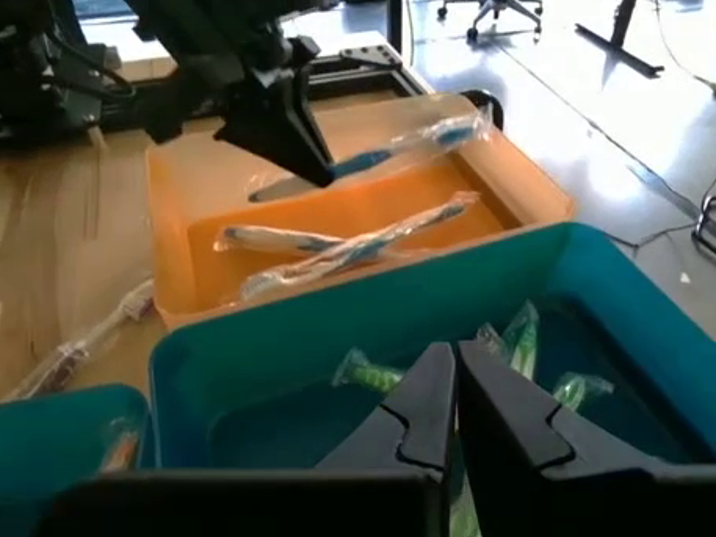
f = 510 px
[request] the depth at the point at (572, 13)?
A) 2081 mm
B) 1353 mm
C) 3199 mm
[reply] C) 3199 mm
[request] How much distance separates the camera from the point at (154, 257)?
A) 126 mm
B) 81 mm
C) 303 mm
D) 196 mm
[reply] C) 303 mm
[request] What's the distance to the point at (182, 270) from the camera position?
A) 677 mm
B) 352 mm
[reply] B) 352 mm
